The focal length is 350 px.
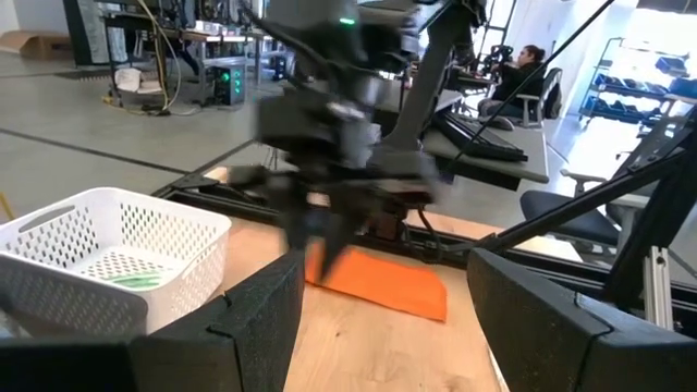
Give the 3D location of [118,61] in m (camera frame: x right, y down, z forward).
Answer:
(-2.822, -1.671, 4.220)

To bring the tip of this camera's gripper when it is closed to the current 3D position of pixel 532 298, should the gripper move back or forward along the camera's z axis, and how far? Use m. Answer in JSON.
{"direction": "back", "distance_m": 0.036}

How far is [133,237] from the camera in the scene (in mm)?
462

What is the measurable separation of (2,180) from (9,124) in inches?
47.35

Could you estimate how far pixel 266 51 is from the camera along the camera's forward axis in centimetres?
527.7

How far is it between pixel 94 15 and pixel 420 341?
647.2 centimetres

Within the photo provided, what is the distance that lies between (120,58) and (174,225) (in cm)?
489.6

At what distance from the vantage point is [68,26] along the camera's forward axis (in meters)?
4.94

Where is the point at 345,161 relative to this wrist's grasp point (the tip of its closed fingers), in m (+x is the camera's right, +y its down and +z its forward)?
(-0.014, -0.046, 0.145)

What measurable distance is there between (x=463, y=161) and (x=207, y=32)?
4.68 metres

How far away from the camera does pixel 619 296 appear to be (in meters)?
0.52

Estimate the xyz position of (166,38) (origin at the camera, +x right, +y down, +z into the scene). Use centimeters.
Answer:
(-204.5, -177.6, 385.4)

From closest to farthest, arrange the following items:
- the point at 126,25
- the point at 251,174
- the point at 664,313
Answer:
the point at 251,174
the point at 664,313
the point at 126,25

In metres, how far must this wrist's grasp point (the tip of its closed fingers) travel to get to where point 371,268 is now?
0.41

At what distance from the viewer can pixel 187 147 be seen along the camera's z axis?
3.14 metres

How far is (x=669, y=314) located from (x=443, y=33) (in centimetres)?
47.0

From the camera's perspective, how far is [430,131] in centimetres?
104.7

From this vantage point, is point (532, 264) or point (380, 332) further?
point (532, 264)

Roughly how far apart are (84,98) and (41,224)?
4659 millimetres

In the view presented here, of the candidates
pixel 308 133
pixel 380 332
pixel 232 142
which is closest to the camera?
pixel 308 133

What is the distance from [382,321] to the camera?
1.387 ft

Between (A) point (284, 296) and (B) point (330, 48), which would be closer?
(A) point (284, 296)

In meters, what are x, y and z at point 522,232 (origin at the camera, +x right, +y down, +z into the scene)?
(0.245, 0.047, 0.505)

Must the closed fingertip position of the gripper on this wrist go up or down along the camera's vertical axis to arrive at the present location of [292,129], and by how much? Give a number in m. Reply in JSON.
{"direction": "up", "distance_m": 0.066}

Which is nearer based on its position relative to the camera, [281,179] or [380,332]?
[281,179]

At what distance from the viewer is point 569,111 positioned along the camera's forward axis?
4.58m

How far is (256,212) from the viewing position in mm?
586
